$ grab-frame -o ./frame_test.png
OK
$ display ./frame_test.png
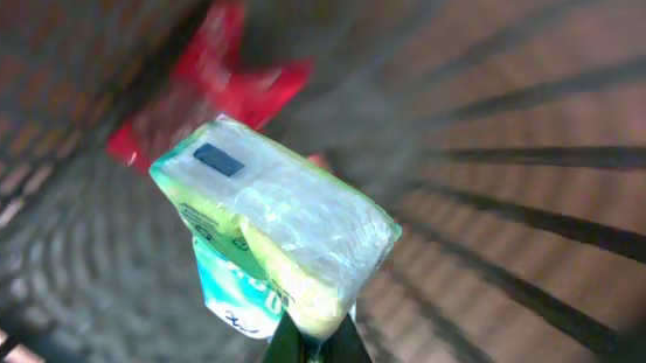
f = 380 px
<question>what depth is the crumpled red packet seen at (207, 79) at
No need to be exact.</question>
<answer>about 10 in</answer>
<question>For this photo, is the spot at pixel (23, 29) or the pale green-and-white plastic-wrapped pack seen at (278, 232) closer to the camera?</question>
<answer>the pale green-and-white plastic-wrapped pack seen at (278, 232)</answer>
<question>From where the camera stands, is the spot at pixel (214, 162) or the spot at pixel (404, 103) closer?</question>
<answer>the spot at pixel (214, 162)</answer>
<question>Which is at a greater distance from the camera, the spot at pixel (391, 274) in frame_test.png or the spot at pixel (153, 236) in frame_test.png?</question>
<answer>the spot at pixel (153, 236) in frame_test.png</answer>
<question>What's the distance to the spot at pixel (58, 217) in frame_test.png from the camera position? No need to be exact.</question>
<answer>about 12 in</answer>
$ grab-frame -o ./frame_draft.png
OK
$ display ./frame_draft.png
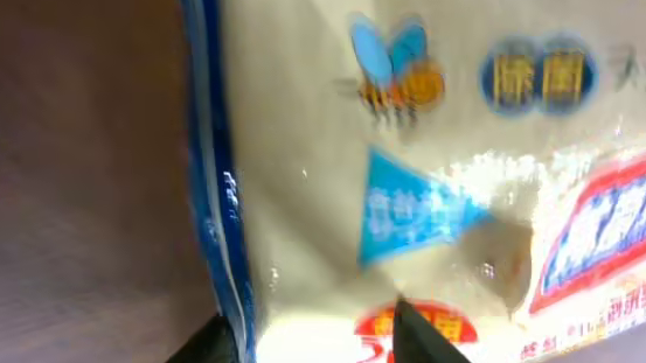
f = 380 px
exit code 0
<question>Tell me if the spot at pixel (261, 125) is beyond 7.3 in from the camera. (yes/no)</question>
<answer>no</answer>
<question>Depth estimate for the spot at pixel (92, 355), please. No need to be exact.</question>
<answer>about 4 in</answer>
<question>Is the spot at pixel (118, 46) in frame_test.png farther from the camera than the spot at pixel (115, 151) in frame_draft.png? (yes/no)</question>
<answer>yes</answer>
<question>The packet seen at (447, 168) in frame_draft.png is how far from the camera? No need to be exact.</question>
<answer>about 4 in</answer>
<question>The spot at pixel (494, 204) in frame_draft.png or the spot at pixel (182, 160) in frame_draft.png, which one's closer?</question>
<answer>the spot at pixel (182, 160) in frame_draft.png</answer>
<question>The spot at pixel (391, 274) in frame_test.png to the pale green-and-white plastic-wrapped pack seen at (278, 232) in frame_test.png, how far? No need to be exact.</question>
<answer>about 8 in</answer>
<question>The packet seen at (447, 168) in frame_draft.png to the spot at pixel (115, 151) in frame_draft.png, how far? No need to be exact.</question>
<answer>about 3 in</answer>
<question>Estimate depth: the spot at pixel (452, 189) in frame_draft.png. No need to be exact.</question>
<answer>about 4 in</answer>
